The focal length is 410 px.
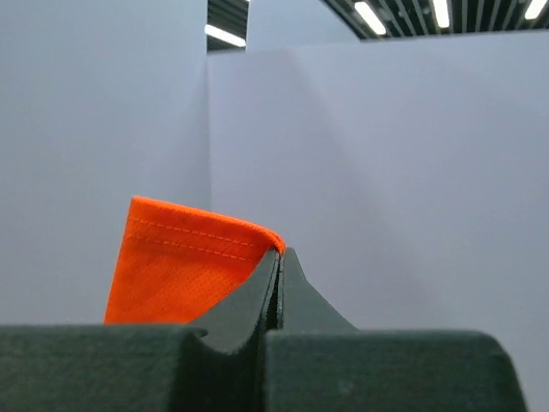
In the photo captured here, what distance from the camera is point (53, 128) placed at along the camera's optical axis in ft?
2.12

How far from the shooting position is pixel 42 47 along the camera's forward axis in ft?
2.06

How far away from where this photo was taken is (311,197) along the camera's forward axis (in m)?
0.91

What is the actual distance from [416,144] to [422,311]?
342mm

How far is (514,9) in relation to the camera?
319.3cm

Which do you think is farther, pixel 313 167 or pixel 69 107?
pixel 313 167

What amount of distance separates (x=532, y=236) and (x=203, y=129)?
75.3 centimetres

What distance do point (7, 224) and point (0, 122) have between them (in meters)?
0.14

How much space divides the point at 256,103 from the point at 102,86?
354 millimetres

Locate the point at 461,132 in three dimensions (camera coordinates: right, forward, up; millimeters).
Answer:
(373, 788, 147)

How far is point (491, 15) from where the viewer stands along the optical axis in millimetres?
3285

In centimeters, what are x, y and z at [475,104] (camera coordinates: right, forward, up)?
(39.9, 77.9, 20.2)

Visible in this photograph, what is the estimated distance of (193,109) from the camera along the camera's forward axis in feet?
3.17

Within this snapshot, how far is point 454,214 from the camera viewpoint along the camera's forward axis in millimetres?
791

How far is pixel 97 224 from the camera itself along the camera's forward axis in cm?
72.0

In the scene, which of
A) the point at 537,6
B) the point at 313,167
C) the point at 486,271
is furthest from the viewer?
the point at 537,6

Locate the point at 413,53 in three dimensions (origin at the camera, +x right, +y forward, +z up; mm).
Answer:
(290, 827, 318)

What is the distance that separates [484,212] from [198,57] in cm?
73.1

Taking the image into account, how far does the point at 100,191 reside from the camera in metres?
0.72

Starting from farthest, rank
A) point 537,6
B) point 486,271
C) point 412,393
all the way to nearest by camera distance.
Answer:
point 537,6 > point 486,271 > point 412,393

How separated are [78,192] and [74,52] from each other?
0.755ft

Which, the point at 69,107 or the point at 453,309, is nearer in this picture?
the point at 69,107

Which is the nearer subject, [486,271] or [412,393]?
[412,393]
